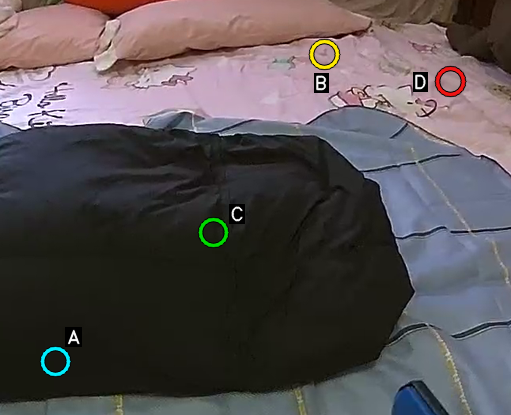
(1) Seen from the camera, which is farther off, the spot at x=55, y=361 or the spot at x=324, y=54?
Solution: That would be the spot at x=324, y=54.
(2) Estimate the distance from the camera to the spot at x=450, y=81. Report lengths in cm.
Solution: 102.2 cm.
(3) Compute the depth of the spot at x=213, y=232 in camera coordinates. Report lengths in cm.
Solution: About 40.0 cm.
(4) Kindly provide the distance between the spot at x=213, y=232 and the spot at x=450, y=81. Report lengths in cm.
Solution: 84.4 cm
